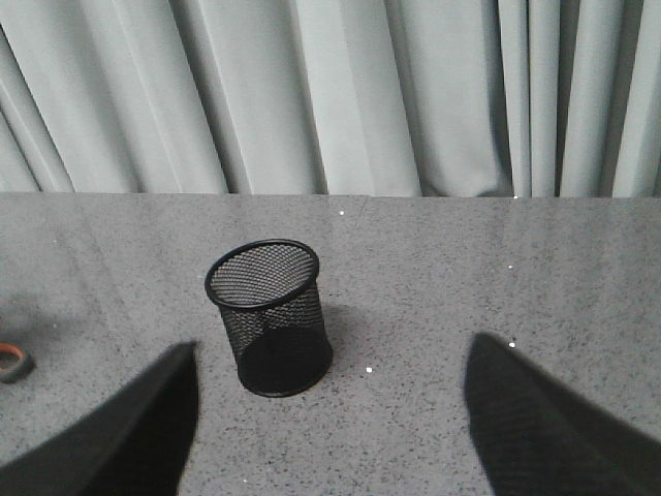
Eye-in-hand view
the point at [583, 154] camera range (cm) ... 61.2
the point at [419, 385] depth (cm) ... 39.7
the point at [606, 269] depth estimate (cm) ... 48.7
